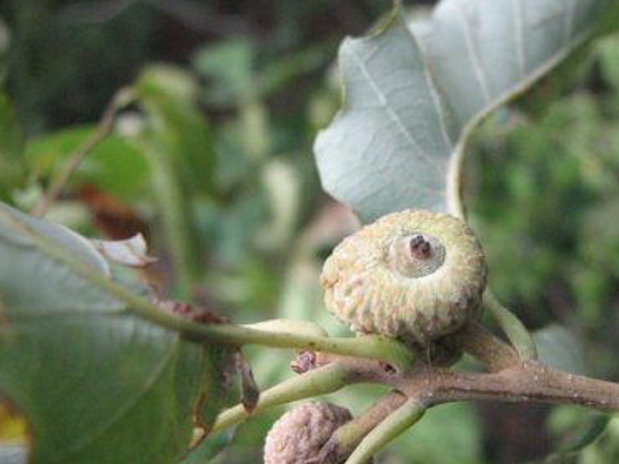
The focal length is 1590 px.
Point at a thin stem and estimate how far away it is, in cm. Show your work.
Location: (288, 393)
Endpoints: (212, 426), (348, 370)
Span in pixels = sqrt((348 - 212)^2 + (426 - 370)^2) = 147 px
True span ≈ 1.7 cm
Depth = focal length * true span / span in pixels = 1590 * 1.7 / 147 = 18.4 cm
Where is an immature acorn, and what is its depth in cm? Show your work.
Location: (406, 276)
Endpoints: (325, 288), (485, 265)
Span in pixels = sqrt((485 - 325)^2 + (288 - 265)^2) = 162 px
True span ≈ 1.8 cm
Depth = focal length * true span / span in pixels = 1590 * 1.8 / 162 = 17.7 cm
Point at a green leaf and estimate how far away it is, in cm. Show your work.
Location: (177, 162)
Endpoints: (167, 67), (190, 293)
Span in pixels = sqrt((190 - 167)^2 + (293 - 67)^2) = 227 px
True span ≈ 4.9 cm
Depth = focal length * true span / span in pixels = 1590 * 4.9 / 227 = 34.3 cm
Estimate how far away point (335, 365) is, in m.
0.182
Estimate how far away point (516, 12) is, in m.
0.244
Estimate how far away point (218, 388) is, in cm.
17.4
